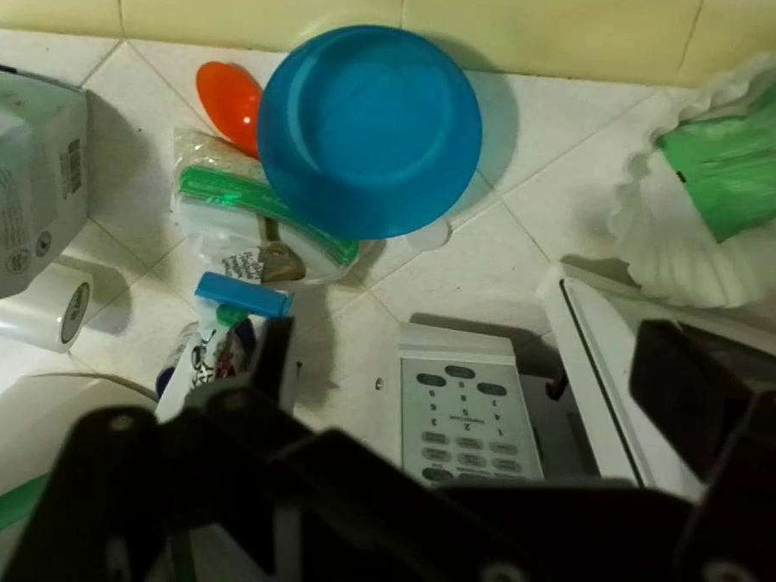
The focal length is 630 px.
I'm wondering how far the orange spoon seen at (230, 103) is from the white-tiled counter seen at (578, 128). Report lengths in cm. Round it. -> 20 cm.
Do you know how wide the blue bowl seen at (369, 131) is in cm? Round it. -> 12 cm.
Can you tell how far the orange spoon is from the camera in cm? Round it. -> 36 cm.
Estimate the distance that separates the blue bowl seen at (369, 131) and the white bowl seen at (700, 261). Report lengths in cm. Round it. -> 22 cm.
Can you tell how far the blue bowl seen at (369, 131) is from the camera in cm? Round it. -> 38 cm.
